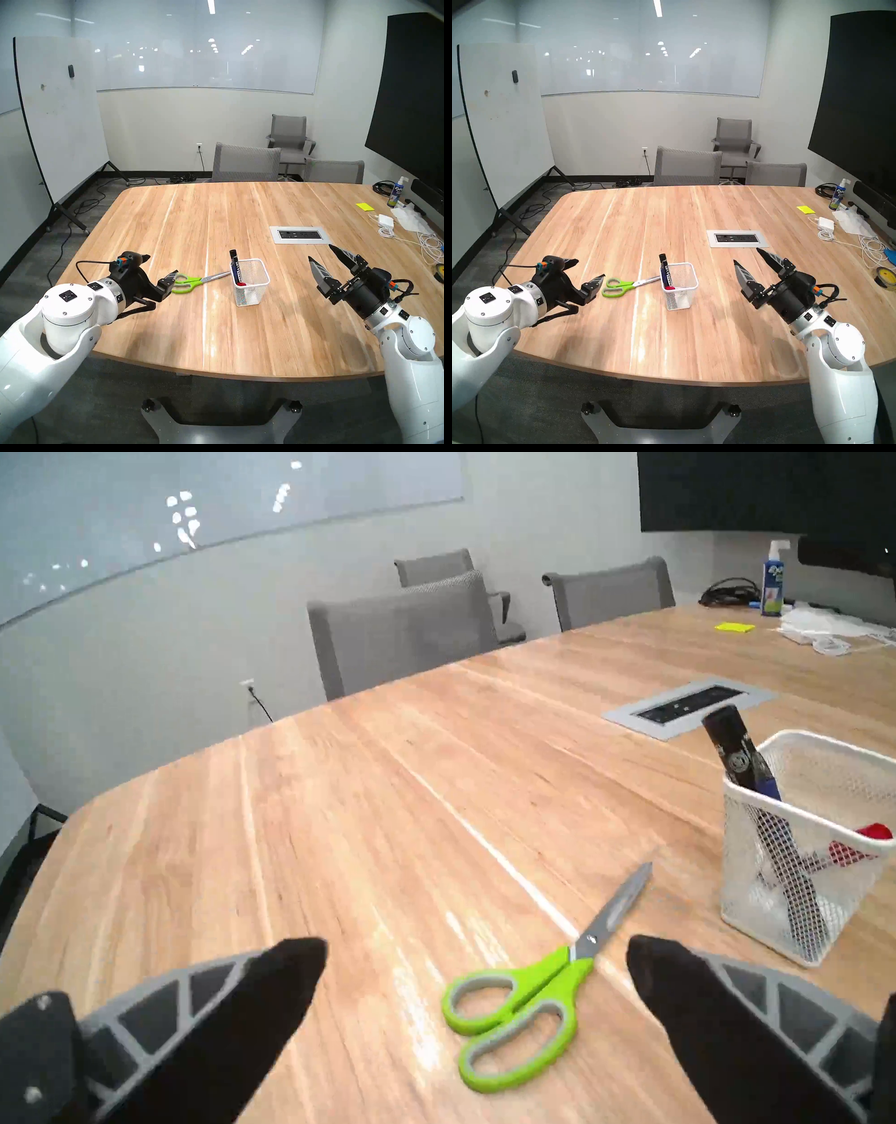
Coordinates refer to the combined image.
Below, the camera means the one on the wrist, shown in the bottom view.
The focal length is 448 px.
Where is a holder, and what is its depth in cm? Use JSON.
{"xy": [824, 848], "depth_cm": 20.3}
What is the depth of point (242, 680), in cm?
227.5
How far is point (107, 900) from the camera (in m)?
0.422
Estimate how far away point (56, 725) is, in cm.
190.7
